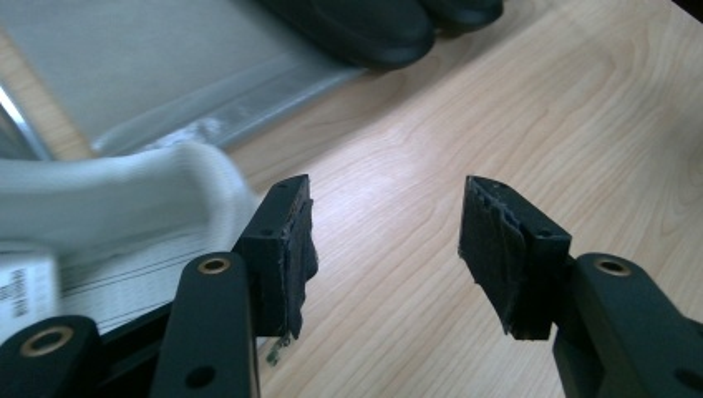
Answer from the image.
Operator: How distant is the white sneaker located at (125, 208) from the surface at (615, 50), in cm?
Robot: I'd say 46.2cm.
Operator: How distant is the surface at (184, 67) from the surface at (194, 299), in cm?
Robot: I'd say 21.6cm.
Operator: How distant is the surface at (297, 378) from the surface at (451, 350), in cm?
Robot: I'd say 8.5cm.
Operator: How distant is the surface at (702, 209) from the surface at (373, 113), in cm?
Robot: I'd say 28.5cm.
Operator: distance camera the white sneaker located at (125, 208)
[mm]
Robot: About 145mm from the camera.
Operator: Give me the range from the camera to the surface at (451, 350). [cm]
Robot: I'd say 19.7cm.
